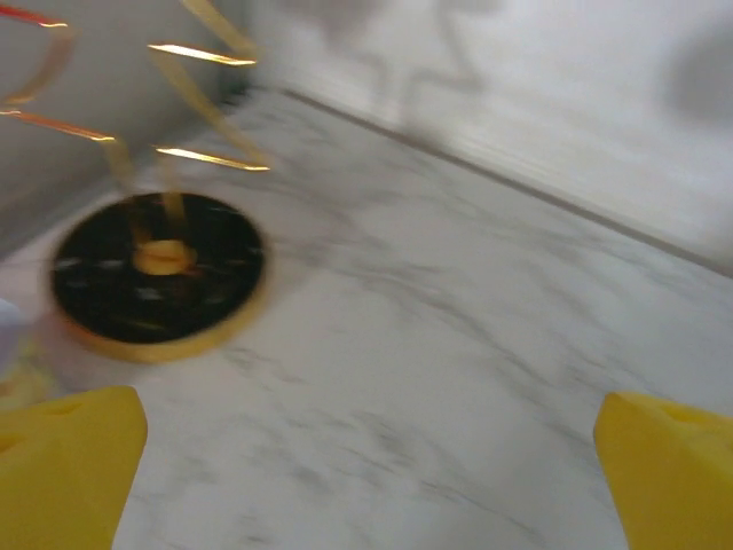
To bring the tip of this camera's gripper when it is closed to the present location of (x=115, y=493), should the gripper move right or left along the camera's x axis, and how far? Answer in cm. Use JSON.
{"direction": "left", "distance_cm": 4.8}

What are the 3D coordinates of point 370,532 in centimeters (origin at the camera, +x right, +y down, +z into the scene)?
(0.3, 14.6, 25.2)

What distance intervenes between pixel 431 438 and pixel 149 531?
0.561 ft

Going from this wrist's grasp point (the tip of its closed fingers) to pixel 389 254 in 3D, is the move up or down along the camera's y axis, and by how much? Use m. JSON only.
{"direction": "up", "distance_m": 0.046}

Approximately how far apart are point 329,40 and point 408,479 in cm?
46.5

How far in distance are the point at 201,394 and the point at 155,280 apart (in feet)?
0.290

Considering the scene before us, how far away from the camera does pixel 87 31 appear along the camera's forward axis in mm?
382

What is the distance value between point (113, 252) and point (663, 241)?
0.544 metres

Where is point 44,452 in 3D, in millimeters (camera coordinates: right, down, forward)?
(-47, 26, 65)

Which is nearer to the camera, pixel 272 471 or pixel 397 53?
pixel 272 471

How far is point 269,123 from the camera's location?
51.1 centimetres

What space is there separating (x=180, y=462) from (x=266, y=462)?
4.9 cm

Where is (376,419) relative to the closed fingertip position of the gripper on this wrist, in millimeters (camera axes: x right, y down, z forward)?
(7, 68, 202)

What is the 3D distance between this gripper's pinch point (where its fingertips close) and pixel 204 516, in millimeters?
200

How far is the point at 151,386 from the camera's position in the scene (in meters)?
0.285

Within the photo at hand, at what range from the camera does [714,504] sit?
0.068 meters

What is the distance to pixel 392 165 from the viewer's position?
496mm

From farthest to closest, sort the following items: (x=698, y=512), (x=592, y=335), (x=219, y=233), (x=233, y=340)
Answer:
(x=592, y=335)
(x=219, y=233)
(x=233, y=340)
(x=698, y=512)

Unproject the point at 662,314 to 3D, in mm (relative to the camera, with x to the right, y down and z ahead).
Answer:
(276, 38, 412)

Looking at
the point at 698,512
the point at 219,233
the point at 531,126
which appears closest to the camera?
the point at 698,512

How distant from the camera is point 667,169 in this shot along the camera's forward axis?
0.445m

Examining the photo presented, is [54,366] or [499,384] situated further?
[499,384]

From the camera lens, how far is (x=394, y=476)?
0.275 meters

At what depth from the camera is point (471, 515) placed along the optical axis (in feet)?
0.876

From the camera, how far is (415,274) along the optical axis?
0.392m

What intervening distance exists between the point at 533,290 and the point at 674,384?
131 millimetres

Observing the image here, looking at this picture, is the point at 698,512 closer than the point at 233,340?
Yes
